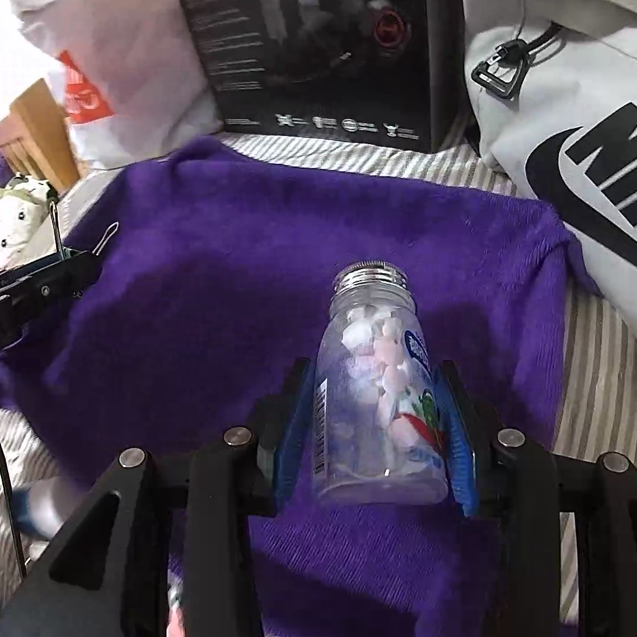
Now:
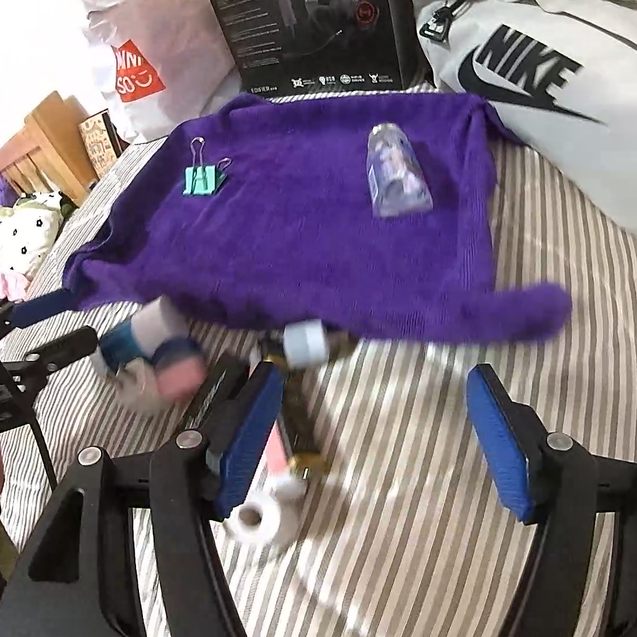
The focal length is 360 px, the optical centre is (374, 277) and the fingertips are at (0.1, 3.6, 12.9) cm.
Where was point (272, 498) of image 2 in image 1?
out of view
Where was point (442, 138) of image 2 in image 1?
[485, 271]
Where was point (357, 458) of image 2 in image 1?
out of view
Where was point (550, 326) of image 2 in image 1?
out of view
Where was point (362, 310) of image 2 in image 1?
out of view
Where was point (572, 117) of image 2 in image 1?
out of view
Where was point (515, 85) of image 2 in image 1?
[631, 226]
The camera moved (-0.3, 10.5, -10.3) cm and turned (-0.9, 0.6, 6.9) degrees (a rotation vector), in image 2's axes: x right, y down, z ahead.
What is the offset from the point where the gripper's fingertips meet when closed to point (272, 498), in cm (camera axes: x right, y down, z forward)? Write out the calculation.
Same point in image 1: out of view, so can't triangulate
Estimated depth ~ 14.3 cm
Right of the camera ~ -4.9 cm
Down from the camera ~ 10.6 cm
From the fingertips = (right, down, depth) - fingertips = (-4.9, 10.6, 14.3) - (0.1, 3.6, 12.9) = (-5.0, 7.0, 1.4) cm
Between the fingers? no
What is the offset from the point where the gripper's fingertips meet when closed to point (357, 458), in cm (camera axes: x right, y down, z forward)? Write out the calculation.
Same point in image 1: out of view, so can't triangulate
Estimated depth ~ 16.4 cm
Right of the camera ~ -0.9 cm
Down from the camera ~ 9.1 cm
From the fingertips = (right, down, depth) - fingertips = (-0.9, 9.1, 16.4) - (0.1, 3.6, 12.9) = (-1.0, 5.5, 3.5) cm
Between the fingers? no
